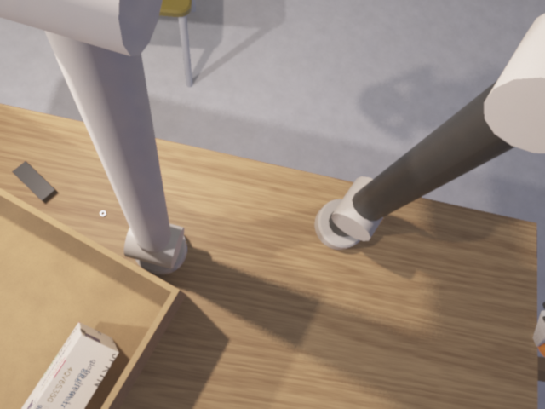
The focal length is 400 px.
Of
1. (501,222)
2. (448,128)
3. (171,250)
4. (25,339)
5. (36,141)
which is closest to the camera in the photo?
(448,128)

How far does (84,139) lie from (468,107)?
69.2 centimetres

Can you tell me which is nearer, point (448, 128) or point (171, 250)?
point (448, 128)

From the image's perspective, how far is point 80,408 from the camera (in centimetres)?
59.7

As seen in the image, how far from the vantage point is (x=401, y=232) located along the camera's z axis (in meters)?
0.835

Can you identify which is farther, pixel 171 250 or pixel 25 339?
pixel 25 339

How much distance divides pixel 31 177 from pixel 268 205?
1.448ft

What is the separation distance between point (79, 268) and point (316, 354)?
457mm

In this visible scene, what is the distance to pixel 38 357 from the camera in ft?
2.236

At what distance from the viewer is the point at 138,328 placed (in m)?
0.715

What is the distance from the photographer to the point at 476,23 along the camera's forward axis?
80.48 inches

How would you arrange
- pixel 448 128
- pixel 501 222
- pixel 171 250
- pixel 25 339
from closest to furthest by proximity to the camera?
pixel 448 128
pixel 171 250
pixel 25 339
pixel 501 222

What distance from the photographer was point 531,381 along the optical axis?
2.605 ft

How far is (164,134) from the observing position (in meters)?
1.661

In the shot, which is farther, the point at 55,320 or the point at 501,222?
the point at 501,222

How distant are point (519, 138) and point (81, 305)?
699 mm

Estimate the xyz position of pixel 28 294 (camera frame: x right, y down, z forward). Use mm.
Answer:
(-424, 156, 704)

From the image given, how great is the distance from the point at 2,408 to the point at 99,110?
24.45 inches

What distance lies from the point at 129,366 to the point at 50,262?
0.958ft

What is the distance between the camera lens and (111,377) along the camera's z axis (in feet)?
2.261

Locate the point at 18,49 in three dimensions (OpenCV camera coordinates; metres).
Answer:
(-1.045, -0.635, 1.664)

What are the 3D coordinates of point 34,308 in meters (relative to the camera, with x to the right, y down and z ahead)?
(-0.411, 0.180, 0.699)

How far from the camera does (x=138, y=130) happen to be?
13.15 inches
